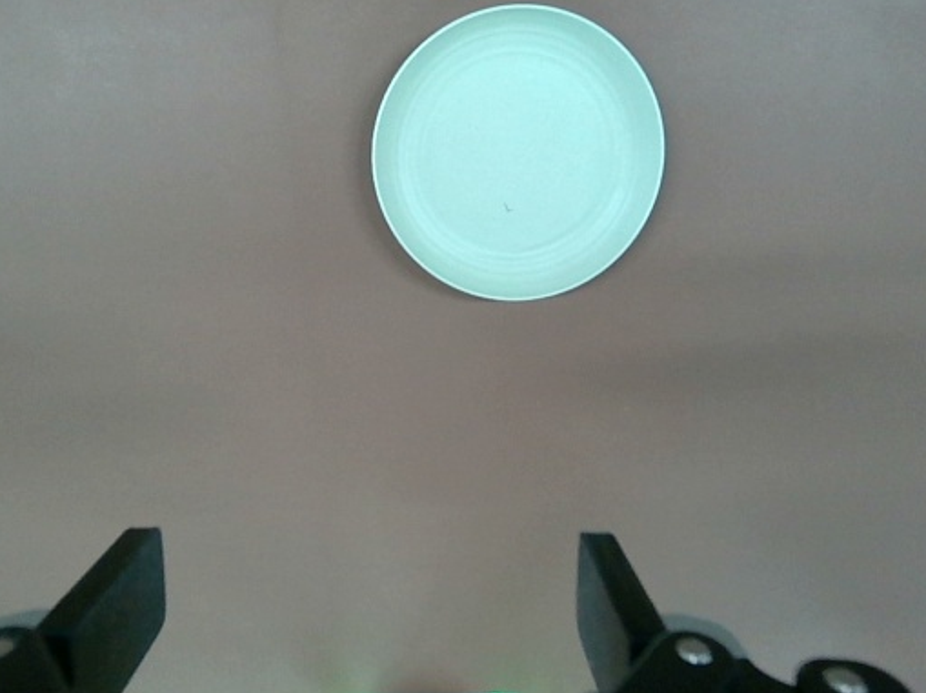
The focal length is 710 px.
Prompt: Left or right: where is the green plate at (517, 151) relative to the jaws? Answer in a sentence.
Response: In the photo, the green plate at (517, 151) is found to the right of the gripper.

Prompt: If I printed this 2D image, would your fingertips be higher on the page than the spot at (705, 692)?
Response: Yes.

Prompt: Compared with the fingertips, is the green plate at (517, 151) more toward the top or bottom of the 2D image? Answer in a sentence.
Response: The green plate at (517, 151) is closer to the top edge than the fingertips.

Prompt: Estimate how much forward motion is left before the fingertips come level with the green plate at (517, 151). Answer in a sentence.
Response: The approach depth from the fingertips to the green plate at (517, 151) is about 413 mm.

